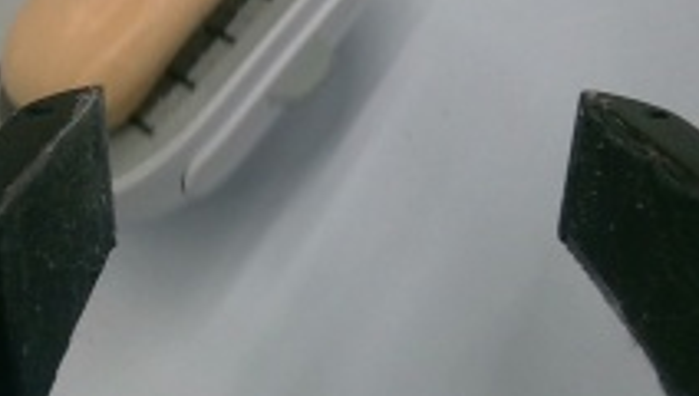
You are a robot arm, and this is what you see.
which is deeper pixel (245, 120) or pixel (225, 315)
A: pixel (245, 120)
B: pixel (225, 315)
B: pixel (225, 315)
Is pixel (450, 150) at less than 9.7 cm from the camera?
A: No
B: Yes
A: No
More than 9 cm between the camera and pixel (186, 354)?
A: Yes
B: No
A: Yes
